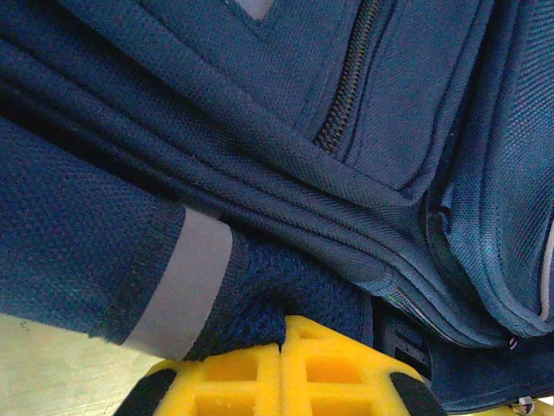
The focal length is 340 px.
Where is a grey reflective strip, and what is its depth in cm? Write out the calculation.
Location: (186, 282)
Endpoints: (156, 354), (216, 221)
Size in the image = √((216 − 156)² + (354 − 221)²) = 146 px
Real size ≈ 3.1 cm
Distance = focal length × real size / size in the image = 340 × 3.1 / 146 = 7.2 cm
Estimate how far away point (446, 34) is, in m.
0.111
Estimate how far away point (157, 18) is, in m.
0.068
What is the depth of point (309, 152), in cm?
8.4
